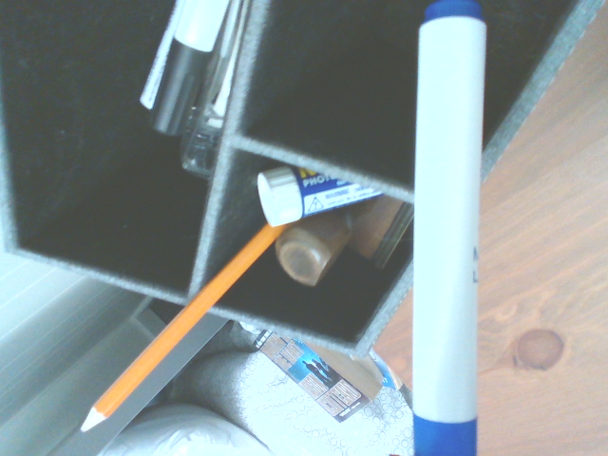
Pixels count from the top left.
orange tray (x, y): can't see any orange tray
the glue stick z distance from camera: 0.204 m
straight-line distance the small brown bottle at (308, 251) to the spot at (137, 80): 0.100 m
